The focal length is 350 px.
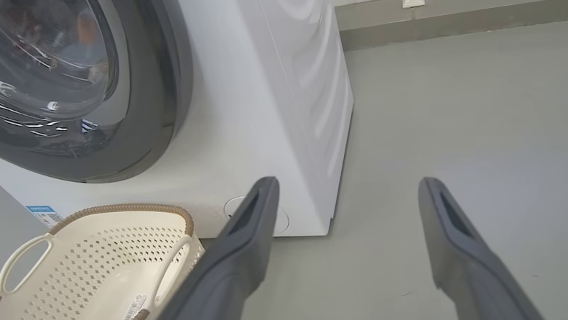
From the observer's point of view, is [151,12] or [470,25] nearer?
[151,12]

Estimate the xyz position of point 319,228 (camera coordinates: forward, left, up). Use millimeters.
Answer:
(553, -58, -107)

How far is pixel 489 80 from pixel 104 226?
83.8 cm

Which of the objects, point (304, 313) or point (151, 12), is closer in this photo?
point (151, 12)

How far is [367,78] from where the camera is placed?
90.5 centimetres

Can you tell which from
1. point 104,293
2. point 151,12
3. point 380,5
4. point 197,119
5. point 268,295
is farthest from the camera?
point 380,5

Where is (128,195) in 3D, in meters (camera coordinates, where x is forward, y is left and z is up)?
(0.610, 0.246, -0.057)

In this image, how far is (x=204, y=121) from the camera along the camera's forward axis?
45.3 cm

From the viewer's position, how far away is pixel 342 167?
0.692 m

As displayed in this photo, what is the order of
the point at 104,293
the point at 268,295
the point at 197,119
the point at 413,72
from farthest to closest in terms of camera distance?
the point at 413,72, the point at 104,293, the point at 268,295, the point at 197,119

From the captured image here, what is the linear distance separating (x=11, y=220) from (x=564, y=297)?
45.83 inches

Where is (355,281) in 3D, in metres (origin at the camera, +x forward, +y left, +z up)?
(0.507, -0.105, -0.175)

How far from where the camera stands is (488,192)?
1.741 ft

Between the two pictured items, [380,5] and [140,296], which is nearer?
[140,296]

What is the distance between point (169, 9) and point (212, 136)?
0.554 feet

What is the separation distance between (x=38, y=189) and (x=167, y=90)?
431mm

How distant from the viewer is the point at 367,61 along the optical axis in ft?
3.225

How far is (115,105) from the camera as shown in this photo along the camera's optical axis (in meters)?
0.433

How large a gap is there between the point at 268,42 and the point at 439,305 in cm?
39.0

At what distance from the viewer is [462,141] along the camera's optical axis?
0.632m

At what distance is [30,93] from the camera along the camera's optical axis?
52.7 cm

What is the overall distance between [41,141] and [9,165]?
0.574ft

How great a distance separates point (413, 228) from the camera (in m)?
0.532
